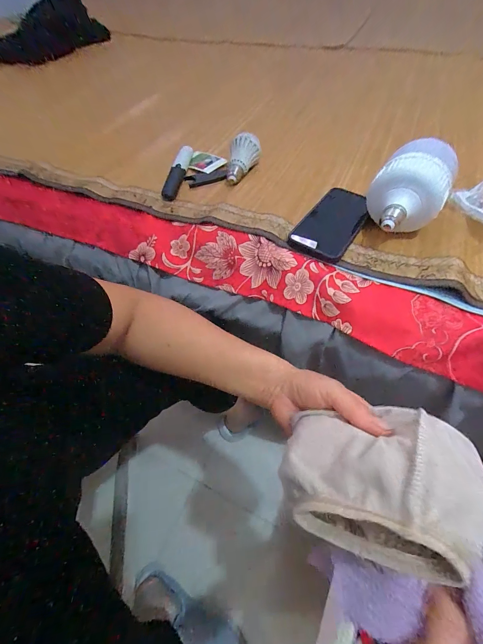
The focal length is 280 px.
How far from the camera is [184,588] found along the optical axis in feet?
1.86

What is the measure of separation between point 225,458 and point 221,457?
1.2 centimetres

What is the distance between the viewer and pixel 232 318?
412 millimetres

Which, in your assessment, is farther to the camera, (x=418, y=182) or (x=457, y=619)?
(x=418, y=182)

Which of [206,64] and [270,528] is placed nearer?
[206,64]

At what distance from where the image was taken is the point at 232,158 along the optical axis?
52.9 cm

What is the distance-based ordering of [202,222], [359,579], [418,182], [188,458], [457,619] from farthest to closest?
1. [188,458]
2. [202,222]
3. [418,182]
4. [359,579]
5. [457,619]

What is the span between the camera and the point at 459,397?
1.078 ft

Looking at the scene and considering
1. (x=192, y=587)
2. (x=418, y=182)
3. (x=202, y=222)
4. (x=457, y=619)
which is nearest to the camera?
(x=457, y=619)

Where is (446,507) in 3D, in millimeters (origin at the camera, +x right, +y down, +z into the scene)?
(113, 102, 156)

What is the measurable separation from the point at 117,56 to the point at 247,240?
0.53 metres

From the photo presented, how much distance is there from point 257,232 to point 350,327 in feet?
0.60

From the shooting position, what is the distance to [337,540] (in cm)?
18.3

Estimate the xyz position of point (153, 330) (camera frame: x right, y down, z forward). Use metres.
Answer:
(-0.099, 0.010, 0.319)

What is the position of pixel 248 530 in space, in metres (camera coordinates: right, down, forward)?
(0.015, 0.465, 0.633)

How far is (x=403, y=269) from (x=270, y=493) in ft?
1.91

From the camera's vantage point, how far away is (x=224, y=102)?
0.62 m

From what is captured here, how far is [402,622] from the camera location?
0.19 metres

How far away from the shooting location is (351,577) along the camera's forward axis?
0.21 m

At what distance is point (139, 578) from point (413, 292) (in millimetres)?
724

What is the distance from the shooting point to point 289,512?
0.65m

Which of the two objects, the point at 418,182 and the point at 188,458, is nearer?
the point at 418,182

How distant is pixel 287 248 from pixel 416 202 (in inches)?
6.78
